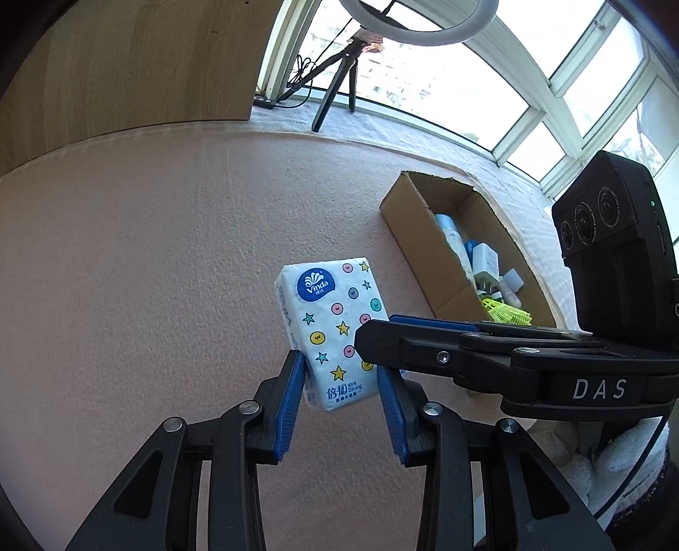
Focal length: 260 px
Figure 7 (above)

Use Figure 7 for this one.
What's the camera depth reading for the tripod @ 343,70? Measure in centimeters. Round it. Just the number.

33

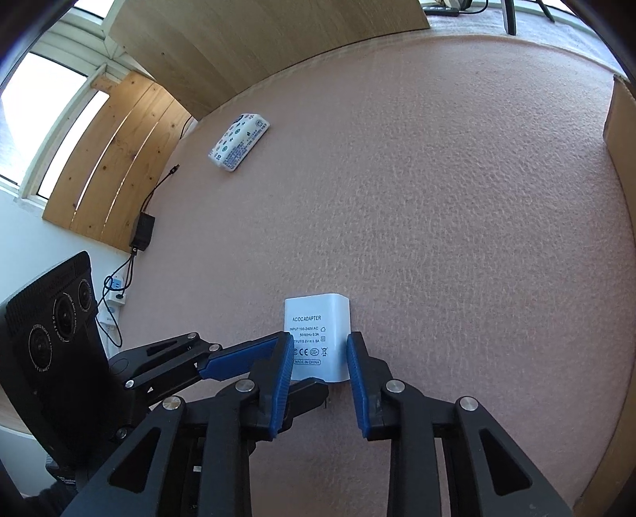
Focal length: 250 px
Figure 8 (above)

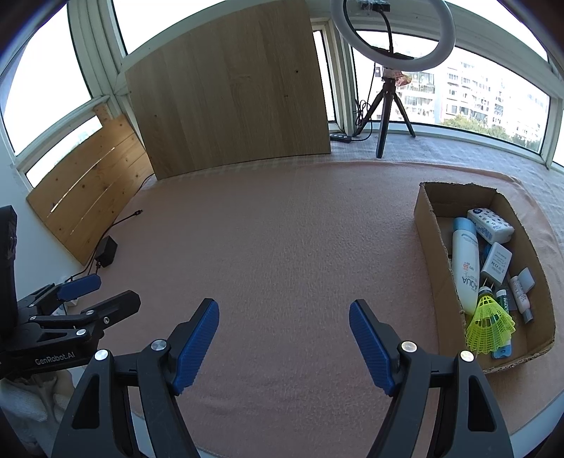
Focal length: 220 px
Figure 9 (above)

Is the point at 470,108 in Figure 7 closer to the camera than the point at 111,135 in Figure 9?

no

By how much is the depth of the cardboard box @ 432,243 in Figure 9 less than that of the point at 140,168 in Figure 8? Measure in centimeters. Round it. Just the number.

23

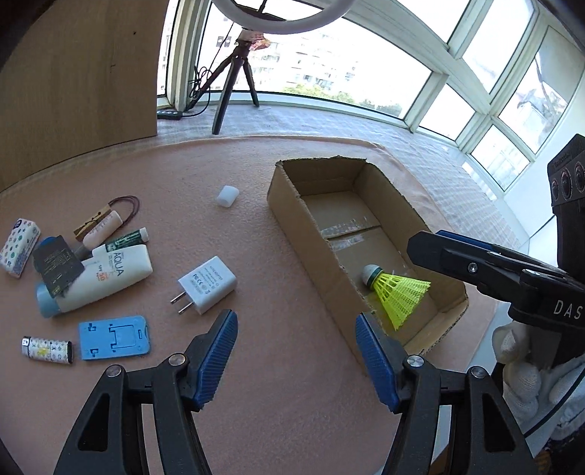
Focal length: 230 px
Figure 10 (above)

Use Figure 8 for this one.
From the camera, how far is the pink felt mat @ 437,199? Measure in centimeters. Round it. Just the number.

13

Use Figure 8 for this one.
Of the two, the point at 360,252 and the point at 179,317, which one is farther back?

point at 179,317

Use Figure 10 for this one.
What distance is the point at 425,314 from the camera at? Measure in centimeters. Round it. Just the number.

26

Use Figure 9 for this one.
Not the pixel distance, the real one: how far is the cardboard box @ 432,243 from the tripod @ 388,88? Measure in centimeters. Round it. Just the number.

39

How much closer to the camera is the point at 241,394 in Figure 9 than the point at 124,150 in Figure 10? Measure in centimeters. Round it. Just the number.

11

